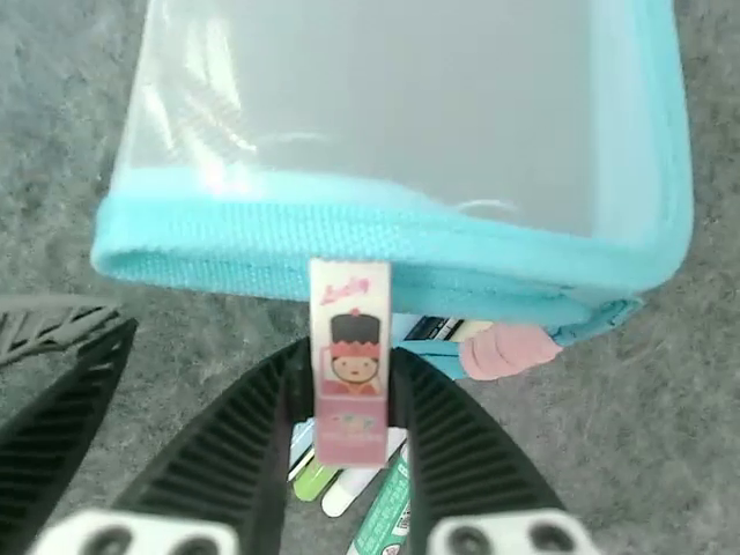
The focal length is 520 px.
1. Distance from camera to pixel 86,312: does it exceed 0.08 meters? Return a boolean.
True
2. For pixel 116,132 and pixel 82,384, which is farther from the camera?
Pixel 116,132.
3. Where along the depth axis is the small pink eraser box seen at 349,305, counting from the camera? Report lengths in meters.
0.107 meters.
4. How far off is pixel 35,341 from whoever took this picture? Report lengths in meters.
0.107 meters.
